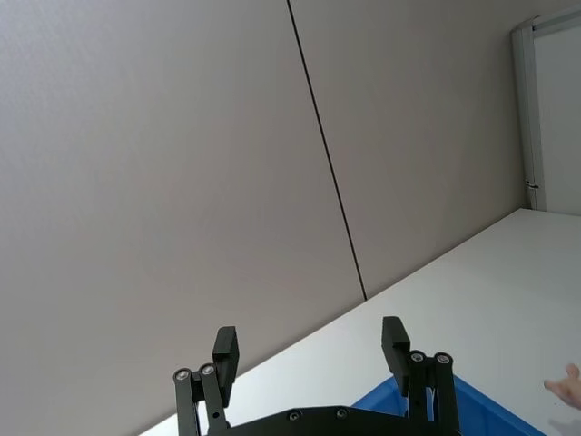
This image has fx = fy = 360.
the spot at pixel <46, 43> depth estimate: 37.0 centimeters
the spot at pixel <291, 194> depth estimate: 52.3 centimeters
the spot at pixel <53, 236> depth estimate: 39.8 centimeters
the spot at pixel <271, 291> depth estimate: 53.2 centimeters
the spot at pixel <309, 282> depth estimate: 55.8 centimeters
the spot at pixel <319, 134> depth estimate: 52.8 centimeters
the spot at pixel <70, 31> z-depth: 37.7 centimeters
